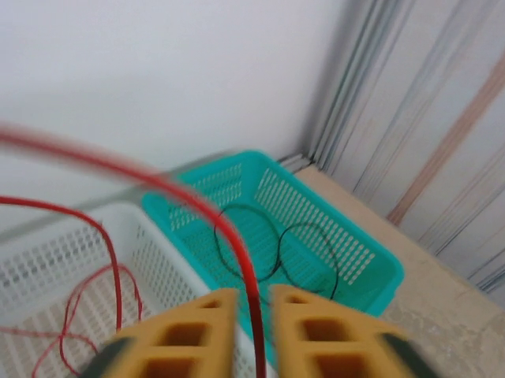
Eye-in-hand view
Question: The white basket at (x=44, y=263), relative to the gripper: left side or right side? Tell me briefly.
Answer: The white basket at (x=44, y=263)? left.

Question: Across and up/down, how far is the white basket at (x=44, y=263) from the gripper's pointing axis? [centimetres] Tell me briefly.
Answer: Move the gripper 27.8cm to the left and 20.0cm down.

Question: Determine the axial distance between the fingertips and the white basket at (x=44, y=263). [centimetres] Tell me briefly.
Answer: 25.1cm ahead.

